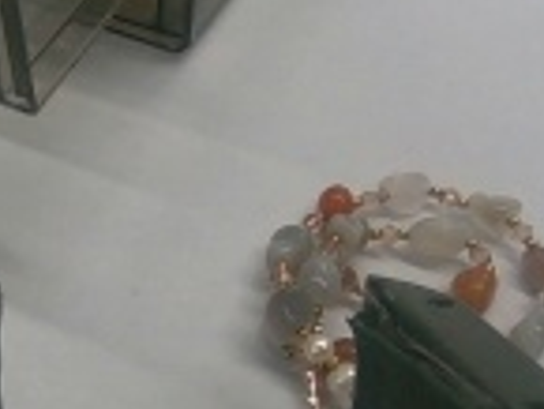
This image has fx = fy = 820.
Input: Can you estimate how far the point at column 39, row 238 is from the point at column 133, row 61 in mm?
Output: 58 mm.
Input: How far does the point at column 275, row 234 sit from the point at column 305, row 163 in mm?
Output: 29 mm.
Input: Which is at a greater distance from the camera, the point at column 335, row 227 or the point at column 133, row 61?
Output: The point at column 133, row 61.
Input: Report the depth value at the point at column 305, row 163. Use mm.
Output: 185 mm.
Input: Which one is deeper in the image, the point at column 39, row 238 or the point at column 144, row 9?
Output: The point at column 144, row 9.
